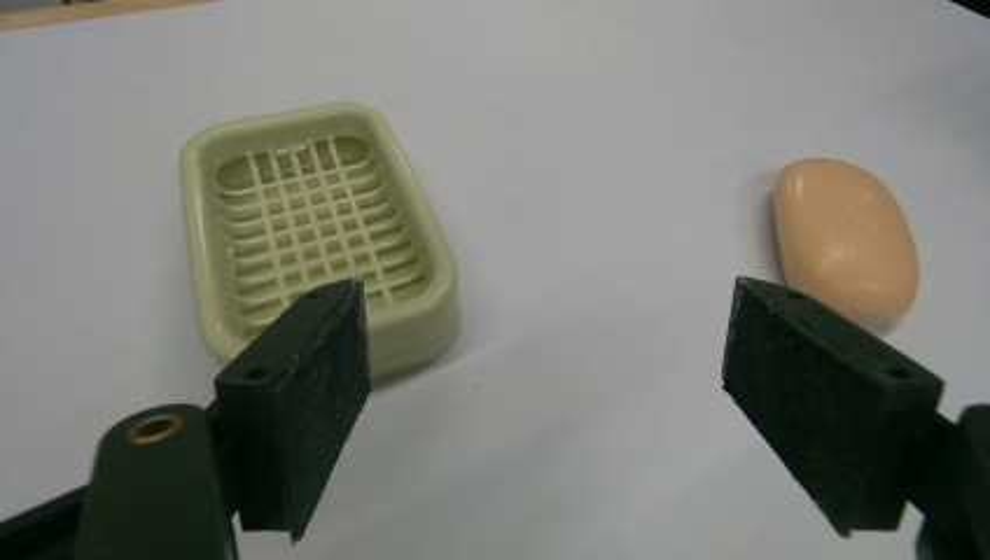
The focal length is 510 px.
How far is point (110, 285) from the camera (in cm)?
20.0
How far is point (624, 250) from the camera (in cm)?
22.9
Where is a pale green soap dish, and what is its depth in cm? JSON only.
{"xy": [314, 234], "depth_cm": 20.5}
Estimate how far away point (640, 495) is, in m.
0.165
